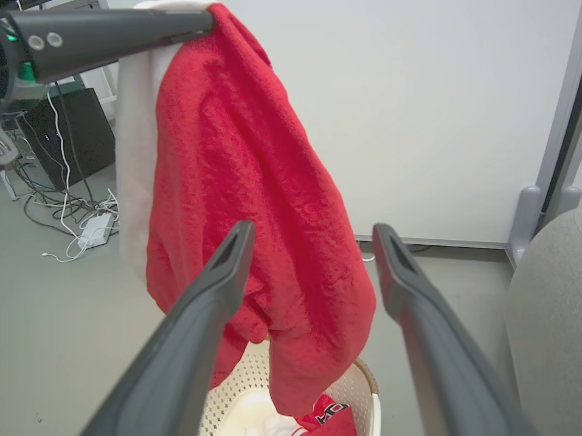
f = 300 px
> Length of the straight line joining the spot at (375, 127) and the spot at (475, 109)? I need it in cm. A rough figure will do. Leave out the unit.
21
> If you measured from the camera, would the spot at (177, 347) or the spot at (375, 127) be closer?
spot at (177, 347)
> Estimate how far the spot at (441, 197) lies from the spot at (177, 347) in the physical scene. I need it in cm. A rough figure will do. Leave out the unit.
74
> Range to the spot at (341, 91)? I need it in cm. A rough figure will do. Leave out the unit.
64
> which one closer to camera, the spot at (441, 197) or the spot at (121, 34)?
spot at (121, 34)
